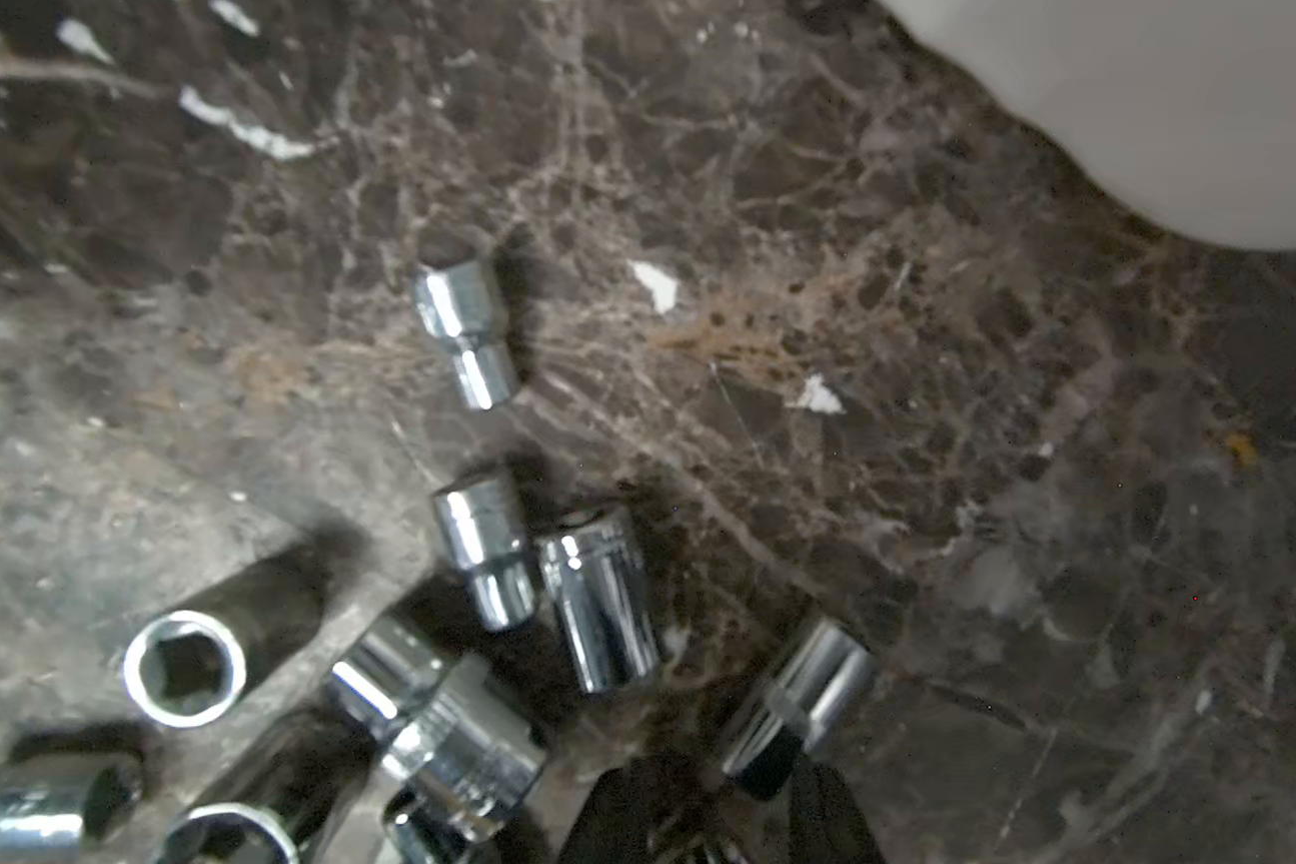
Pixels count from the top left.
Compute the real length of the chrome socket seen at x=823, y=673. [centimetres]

2.6

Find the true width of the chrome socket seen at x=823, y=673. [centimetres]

1.2

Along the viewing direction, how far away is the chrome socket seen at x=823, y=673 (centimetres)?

9.9

